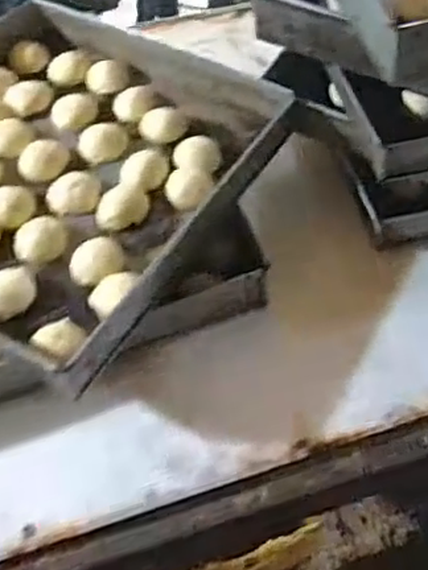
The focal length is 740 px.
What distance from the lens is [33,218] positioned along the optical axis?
0.83 meters

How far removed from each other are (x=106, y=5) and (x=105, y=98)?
1.48 metres

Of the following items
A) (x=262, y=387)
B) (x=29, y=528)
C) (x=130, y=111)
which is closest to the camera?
(x=29, y=528)

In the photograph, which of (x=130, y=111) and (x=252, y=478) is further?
(x=130, y=111)

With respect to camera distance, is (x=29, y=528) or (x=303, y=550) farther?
(x=303, y=550)

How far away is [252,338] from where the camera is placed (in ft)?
2.69

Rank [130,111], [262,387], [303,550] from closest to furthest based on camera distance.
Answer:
[262,387] < [130,111] < [303,550]

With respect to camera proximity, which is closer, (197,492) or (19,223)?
(197,492)

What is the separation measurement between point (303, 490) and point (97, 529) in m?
0.19

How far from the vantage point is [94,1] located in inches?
87.43

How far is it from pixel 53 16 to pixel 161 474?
1.931 ft

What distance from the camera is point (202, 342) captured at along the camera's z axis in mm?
814

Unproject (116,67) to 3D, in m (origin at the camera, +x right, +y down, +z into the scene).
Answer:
(-0.127, -0.283, 0.952)

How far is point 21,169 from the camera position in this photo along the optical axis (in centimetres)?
85.6

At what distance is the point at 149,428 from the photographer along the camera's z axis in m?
0.76

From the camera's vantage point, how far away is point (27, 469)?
76.0cm

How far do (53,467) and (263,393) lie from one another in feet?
0.71

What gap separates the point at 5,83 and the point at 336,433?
571 mm

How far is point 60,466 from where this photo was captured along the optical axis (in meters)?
0.76

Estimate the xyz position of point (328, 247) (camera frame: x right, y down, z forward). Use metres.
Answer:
(0.134, -0.045, 0.868)

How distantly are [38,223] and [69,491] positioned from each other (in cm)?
26.2

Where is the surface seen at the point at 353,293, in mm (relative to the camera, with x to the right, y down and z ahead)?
(161, 9, 857)

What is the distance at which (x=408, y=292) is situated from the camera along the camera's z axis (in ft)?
2.73
